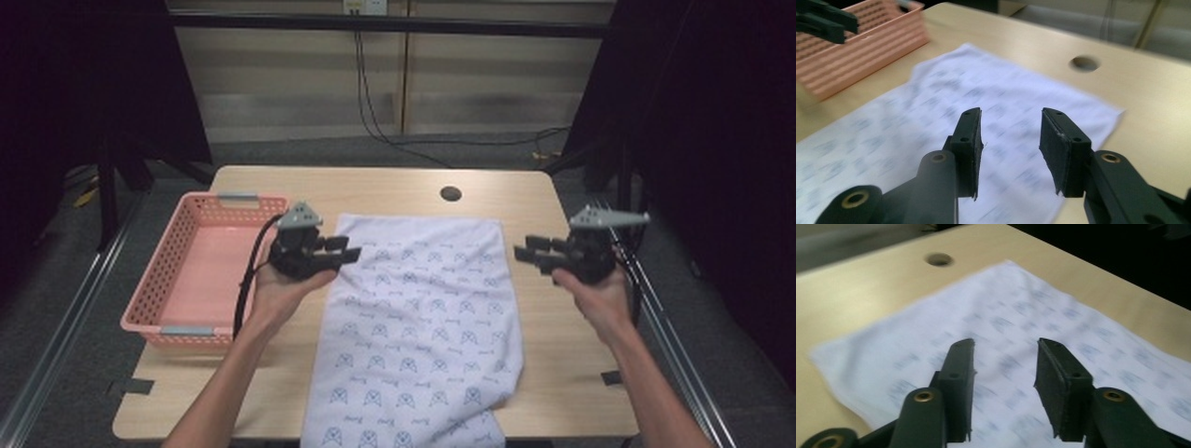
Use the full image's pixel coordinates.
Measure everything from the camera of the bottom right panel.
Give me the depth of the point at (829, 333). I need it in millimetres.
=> 268
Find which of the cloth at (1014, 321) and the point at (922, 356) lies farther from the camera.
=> cloth at (1014, 321)
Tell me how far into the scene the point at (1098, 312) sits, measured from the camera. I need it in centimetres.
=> 39
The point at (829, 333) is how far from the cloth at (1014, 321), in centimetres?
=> 23
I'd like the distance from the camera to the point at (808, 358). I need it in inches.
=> 9
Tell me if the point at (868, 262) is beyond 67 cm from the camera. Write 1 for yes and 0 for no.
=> 0
